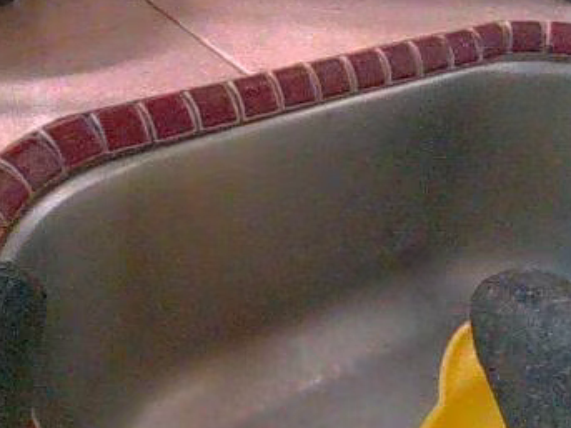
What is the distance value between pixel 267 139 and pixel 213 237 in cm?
4.8

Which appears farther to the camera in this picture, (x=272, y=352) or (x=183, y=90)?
(x=272, y=352)

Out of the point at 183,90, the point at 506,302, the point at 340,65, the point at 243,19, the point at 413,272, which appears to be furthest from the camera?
the point at 413,272

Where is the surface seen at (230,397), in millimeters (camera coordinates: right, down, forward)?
(-28, 90, 323)

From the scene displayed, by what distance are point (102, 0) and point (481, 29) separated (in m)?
0.191

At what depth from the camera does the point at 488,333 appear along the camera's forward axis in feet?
0.315

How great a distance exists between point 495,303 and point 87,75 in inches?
8.72

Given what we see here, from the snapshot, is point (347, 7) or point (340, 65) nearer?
point (340, 65)

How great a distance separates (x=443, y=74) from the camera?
322 mm

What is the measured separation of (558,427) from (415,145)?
0.261m

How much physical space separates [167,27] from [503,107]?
0.548 ft

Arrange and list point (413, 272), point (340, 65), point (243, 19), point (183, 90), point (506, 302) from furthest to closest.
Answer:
1. point (413, 272)
2. point (243, 19)
3. point (340, 65)
4. point (183, 90)
5. point (506, 302)

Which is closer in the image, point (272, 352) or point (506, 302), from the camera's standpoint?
point (506, 302)

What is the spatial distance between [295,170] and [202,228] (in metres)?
0.049

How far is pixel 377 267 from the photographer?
361 mm

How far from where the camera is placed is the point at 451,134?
339 millimetres

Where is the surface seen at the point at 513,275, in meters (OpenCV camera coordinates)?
(0.032, 0.009, 0.096)

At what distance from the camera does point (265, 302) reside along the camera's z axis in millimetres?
327

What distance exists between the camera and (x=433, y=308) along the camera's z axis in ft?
1.240

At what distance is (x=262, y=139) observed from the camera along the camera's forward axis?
0.278 metres

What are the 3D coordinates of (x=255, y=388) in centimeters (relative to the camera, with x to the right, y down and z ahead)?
(-1.6, 8.7, 32.9)

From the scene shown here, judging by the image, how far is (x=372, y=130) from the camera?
310 millimetres

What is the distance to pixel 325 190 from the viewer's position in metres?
0.312
